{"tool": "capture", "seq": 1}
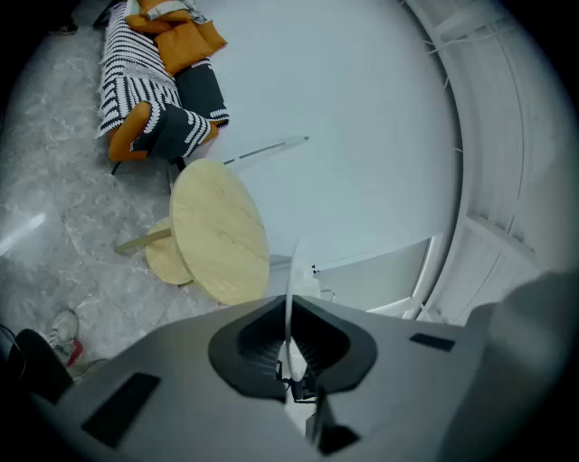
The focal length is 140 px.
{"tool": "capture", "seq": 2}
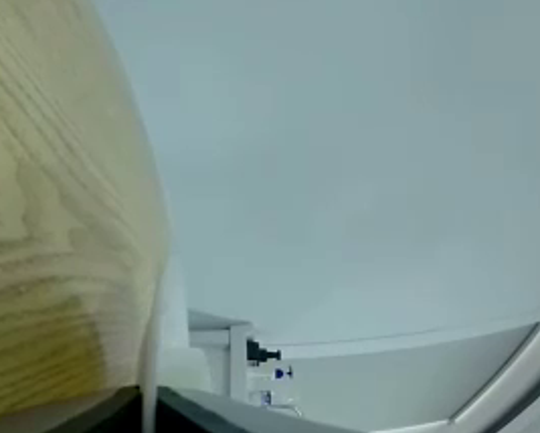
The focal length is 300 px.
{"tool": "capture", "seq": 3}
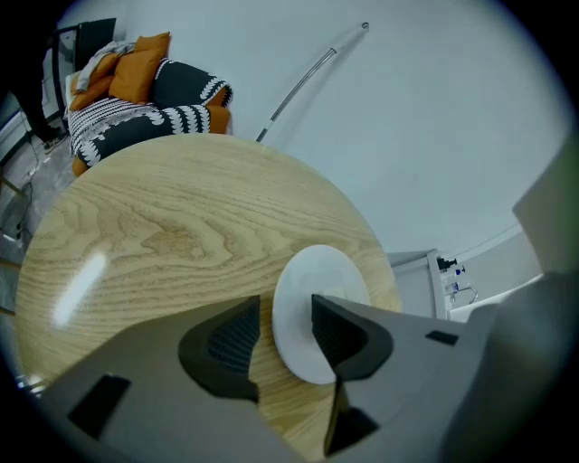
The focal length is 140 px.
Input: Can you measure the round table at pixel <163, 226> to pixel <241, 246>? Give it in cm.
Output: They're about 6.8 cm apart.
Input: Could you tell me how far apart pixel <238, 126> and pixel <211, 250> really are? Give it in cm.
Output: Just about 72.2 cm.
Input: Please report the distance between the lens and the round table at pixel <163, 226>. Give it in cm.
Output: Roughly 8.6 cm from the viewpoint.
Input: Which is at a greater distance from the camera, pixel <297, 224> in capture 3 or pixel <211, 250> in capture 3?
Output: That would be pixel <297, 224> in capture 3.
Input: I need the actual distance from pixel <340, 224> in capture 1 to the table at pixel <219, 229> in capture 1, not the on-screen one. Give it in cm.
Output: Around 99.4 cm.
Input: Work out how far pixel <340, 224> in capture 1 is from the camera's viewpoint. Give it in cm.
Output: Estimated at 113.6 cm.
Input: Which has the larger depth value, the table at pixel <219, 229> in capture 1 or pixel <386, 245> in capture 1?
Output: It's pixel <386, 245> in capture 1.
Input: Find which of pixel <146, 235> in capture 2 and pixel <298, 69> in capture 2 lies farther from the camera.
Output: Pixel <298, 69> in capture 2, I'd say.
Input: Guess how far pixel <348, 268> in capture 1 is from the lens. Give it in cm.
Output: Its depth is about 148.5 cm.
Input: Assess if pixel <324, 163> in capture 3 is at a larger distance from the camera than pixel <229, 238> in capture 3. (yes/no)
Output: Yes
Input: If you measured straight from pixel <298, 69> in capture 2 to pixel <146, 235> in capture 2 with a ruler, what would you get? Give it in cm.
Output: Approximately 47.5 cm.
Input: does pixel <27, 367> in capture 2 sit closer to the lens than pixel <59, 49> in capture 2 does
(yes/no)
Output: Yes
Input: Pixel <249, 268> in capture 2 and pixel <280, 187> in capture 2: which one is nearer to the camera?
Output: The nearer one is pixel <280, 187> in capture 2.
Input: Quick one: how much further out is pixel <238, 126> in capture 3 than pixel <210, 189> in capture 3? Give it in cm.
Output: Looks like 42.8 cm.
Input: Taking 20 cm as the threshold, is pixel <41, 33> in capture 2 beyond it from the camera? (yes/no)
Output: No
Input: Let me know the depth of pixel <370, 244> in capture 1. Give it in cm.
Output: It's roughly 121.5 cm from the lens.
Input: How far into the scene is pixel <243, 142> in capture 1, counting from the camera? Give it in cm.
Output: It's roughly 86.6 cm from the lens.
